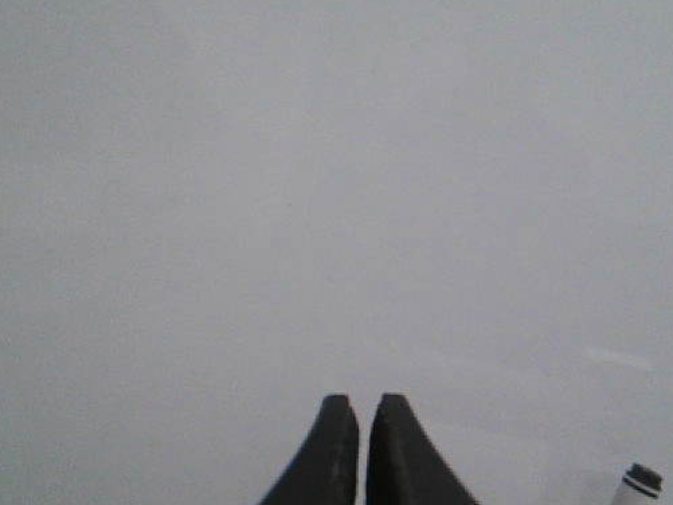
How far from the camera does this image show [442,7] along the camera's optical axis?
0.279m

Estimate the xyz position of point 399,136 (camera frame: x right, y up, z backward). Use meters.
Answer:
(0.027, 0.049, -0.280)

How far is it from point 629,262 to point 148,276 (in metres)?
0.207

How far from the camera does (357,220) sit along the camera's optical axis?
281 mm

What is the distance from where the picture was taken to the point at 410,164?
0.922 feet

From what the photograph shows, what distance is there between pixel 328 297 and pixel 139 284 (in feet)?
0.258

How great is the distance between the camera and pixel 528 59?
0.281 m

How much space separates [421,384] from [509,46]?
150 mm

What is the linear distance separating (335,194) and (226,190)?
0.045 meters

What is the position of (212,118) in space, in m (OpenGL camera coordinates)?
(-0.051, 0.055, -0.277)

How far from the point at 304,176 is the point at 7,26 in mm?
131

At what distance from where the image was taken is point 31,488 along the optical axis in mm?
284

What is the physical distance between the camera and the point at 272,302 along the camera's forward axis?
282 millimetres

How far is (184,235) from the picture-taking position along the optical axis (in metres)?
0.279

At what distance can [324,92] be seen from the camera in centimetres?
27.7

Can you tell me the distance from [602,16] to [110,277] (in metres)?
0.234

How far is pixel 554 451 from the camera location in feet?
0.954

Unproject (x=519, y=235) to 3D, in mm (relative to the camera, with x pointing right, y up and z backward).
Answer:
(79, 7, -284)
